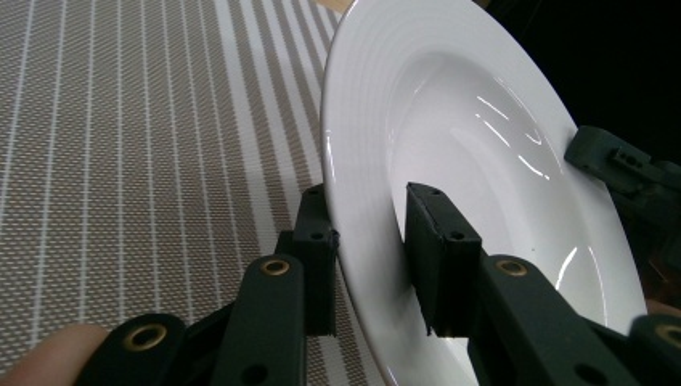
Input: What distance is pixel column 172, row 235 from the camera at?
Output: Along the camera's viewing axis, pixel column 172, row 235 is 6 in out.
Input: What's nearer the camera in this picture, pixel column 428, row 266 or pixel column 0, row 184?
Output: The nearer to the camera, of pixel column 428, row 266 and pixel column 0, row 184, is pixel column 428, row 266.
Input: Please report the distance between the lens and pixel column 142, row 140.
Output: The camera's distance to pixel column 142, row 140 comes out to 7 in.
